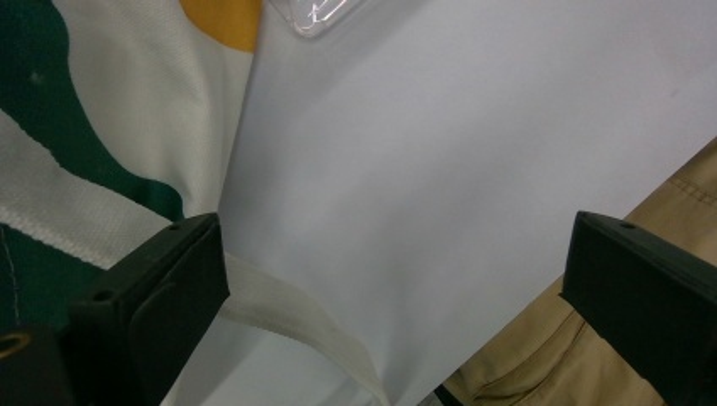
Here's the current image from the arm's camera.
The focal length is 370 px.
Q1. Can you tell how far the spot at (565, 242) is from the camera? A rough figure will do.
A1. Approximately 21 centimetres.

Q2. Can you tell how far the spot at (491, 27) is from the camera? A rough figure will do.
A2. Approximately 20 centimetres.

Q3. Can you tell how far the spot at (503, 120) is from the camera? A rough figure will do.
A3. Approximately 20 centimetres.

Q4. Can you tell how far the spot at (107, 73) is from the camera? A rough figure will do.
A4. Approximately 12 centimetres.

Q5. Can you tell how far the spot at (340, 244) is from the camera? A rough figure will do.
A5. Approximately 20 centimetres.

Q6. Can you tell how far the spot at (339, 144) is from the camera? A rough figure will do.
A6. Approximately 19 centimetres.

